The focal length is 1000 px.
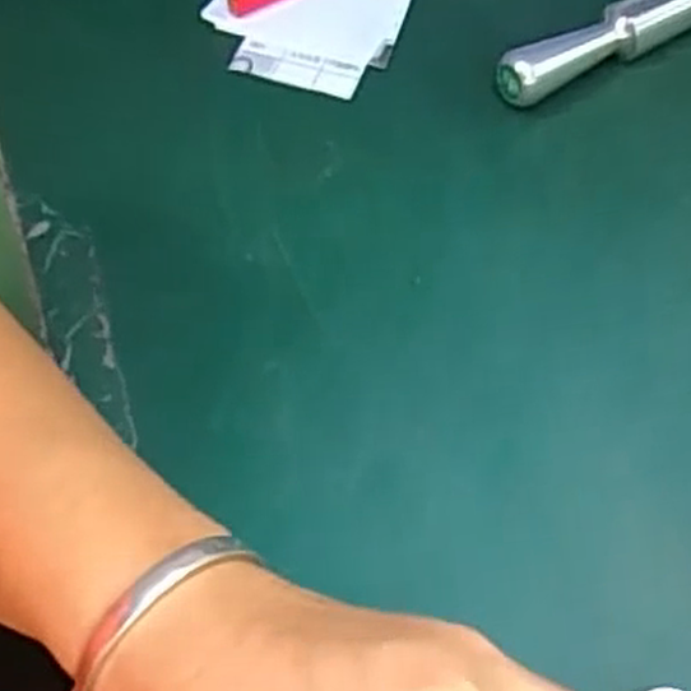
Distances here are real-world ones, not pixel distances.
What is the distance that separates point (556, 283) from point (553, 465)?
81mm

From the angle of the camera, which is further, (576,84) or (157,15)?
(157,15)

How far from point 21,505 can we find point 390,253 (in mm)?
187

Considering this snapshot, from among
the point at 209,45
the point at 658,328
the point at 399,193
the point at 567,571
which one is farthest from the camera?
the point at 209,45

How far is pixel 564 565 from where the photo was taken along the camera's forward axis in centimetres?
31.3

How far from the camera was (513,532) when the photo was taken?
32.1cm

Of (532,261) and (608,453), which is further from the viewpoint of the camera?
(532,261)

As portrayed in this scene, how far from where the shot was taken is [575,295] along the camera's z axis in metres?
0.381

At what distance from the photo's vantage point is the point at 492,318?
0.376m

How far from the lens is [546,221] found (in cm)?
40.1

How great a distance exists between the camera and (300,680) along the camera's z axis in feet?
0.688

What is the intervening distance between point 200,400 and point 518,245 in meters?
0.139

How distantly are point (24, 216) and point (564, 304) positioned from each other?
20.8 cm

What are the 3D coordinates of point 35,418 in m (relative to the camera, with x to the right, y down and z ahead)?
(-0.078, 0.019, 0.263)

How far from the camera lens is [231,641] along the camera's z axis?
0.718 ft

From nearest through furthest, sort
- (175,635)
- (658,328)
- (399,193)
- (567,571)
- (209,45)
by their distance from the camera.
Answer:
(175,635) → (567,571) → (658,328) → (399,193) → (209,45)

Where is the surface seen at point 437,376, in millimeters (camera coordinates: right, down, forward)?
(33, 11, 358)

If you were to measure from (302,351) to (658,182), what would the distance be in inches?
6.46

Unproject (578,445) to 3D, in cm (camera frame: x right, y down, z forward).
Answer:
(8.1, 3.5, 34.2)

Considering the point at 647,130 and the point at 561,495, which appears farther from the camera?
the point at 647,130

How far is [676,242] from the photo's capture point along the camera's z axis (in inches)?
15.29

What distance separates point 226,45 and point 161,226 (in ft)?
0.339

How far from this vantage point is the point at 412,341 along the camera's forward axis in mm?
365
